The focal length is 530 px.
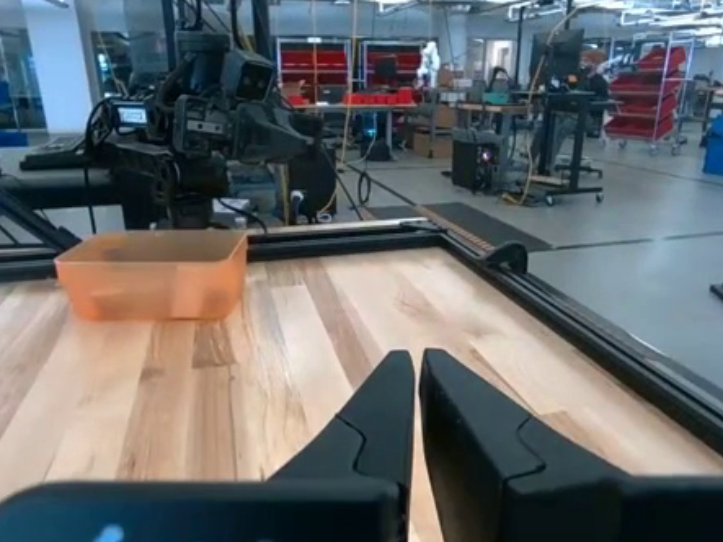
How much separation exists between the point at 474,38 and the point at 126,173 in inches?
189.30

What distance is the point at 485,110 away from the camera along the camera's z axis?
521.2 centimetres

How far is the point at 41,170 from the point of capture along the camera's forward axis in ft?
3.619

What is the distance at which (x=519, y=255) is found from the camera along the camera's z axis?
2.312 ft

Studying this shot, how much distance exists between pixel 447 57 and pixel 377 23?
0.748 metres

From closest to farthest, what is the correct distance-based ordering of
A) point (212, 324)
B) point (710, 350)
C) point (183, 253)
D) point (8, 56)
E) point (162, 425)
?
point (162, 425), point (212, 324), point (183, 253), point (710, 350), point (8, 56)

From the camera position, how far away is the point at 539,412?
41.0 centimetres

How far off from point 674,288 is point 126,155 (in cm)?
341.3

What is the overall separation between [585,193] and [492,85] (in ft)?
4.965

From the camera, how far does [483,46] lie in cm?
517.5

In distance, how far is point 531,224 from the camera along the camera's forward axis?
4.628 meters

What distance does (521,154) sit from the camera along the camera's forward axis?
18.272ft

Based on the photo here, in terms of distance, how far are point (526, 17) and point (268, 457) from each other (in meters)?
5.634

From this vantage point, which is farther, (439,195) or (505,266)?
(439,195)

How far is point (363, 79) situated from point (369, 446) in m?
5.372

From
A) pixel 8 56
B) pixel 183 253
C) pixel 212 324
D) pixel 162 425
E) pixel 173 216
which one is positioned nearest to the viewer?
pixel 162 425

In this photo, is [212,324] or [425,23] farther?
[425,23]

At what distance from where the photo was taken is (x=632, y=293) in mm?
3234

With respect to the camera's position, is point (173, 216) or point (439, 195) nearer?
point (173, 216)

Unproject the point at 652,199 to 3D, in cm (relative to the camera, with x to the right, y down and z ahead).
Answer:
(293.1, -71.3, 531.7)

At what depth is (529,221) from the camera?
4743 millimetres

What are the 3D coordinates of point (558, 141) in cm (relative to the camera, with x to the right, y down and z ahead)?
(198.5, -130.0, 532.9)

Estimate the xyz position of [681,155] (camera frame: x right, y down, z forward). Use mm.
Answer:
(3760, -1349, 6197)
